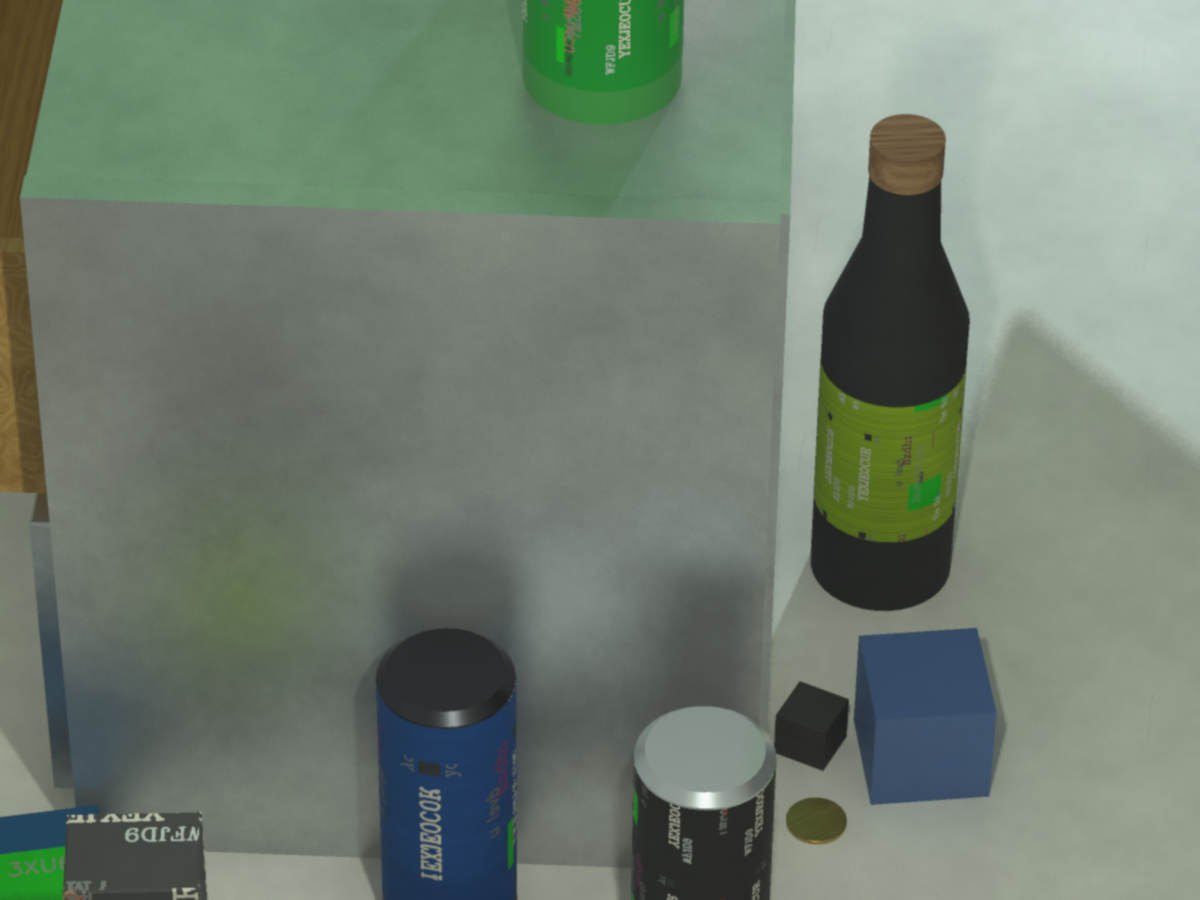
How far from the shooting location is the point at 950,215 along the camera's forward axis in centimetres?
226.5

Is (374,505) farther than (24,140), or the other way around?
(24,140)

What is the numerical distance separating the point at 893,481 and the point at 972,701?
0.357ft

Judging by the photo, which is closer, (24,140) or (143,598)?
(143,598)

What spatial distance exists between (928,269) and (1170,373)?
25.4 cm

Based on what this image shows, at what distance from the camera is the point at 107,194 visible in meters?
1.74

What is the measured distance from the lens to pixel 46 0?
6.852 ft

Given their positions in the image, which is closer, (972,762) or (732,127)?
(732,127)

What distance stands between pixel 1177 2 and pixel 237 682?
0.72 meters

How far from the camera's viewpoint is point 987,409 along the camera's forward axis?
85.22 inches

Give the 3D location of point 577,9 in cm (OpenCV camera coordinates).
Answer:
(-0.8, -15.6, 174.1)

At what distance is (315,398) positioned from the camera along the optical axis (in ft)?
5.90

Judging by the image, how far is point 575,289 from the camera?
5.763 feet

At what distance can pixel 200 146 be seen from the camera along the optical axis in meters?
1.76

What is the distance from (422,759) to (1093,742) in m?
0.32

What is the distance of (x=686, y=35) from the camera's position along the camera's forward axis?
1.81m

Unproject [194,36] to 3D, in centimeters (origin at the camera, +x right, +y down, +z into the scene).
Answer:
(-15.0, -15.3, 181.1)
